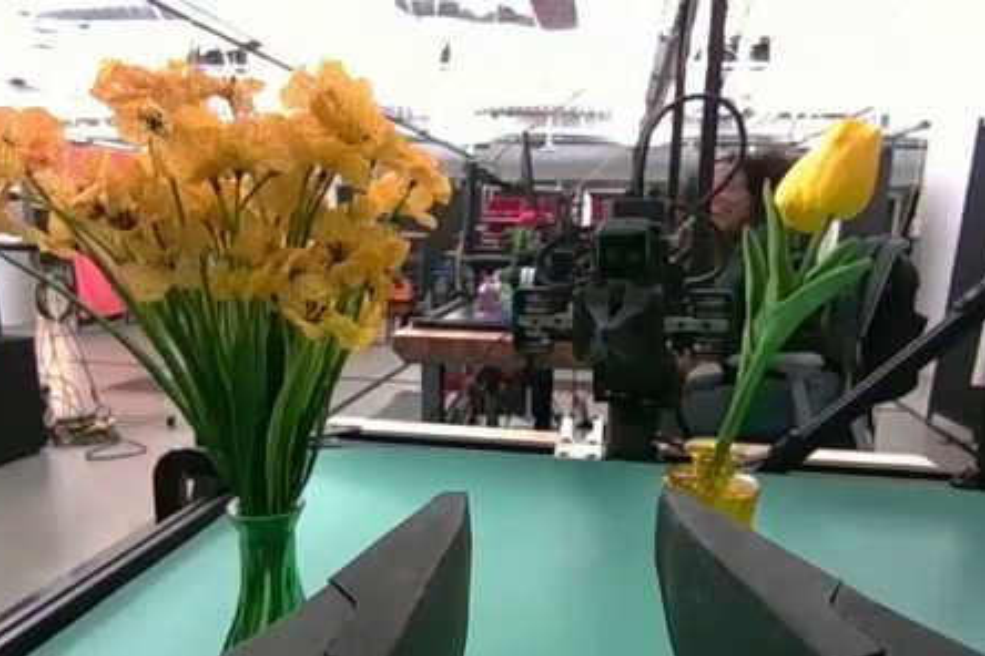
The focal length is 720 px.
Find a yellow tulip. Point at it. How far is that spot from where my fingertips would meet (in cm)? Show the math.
Where the fingertips would meet: at (572, 531), depth ≈ 11.0 cm
Yellow tulip: at (824, 191), depth ≈ 42.2 cm
Ahead = object depth − fingertip depth = 42.2 − 11.0 = 31.2 cm
Right of the fingertips ≈ 17.7 cm
Down from the fingertips ≈ -14.5 cm
Total distance = √(ahead² + right² + down²) = √(31.2² + 17.7² + (-14.5)²) = 38.7 cm
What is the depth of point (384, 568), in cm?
7.7
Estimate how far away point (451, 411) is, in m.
2.117
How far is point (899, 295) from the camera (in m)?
2.125
